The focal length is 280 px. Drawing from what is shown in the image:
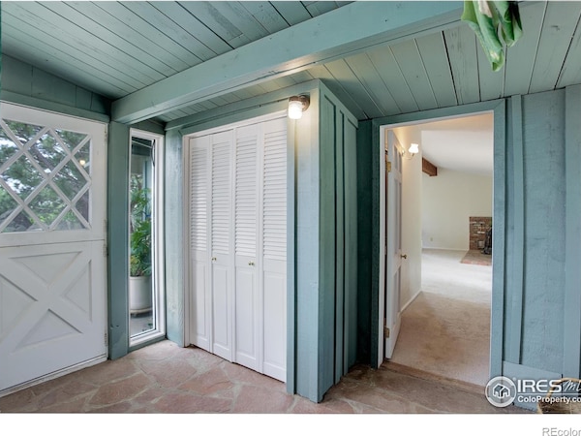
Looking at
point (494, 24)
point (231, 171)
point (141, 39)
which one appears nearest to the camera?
point (494, 24)

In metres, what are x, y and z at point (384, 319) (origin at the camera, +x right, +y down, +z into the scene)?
(0.86, 0.92, 2.48)

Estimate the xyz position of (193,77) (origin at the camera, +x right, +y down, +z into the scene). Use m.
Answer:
(-0.63, -0.91, 1.80)

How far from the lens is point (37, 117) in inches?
81.9

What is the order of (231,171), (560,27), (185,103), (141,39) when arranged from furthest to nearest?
(231,171)
(185,103)
(141,39)
(560,27)

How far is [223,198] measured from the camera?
248 cm

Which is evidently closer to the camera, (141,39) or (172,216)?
(141,39)

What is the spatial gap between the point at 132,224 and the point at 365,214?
8.01 ft

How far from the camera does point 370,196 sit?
2.44 meters

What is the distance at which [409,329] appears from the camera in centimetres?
316

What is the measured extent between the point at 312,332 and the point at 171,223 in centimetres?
178

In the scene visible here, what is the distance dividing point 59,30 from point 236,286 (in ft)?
6.60

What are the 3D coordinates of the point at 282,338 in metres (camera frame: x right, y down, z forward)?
(-0.06, 0.93, 2.13)

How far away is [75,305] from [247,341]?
1422 millimetres

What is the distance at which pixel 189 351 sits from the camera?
263cm

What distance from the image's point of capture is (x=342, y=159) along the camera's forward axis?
219 centimetres

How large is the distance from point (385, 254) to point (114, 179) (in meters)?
2.51

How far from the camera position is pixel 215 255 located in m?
2.53

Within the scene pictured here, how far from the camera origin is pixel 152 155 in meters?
2.91

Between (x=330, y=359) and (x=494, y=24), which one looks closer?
(x=494, y=24)

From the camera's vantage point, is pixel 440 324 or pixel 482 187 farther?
pixel 482 187

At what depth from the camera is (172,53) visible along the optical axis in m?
1.68

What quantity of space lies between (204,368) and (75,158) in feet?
6.66
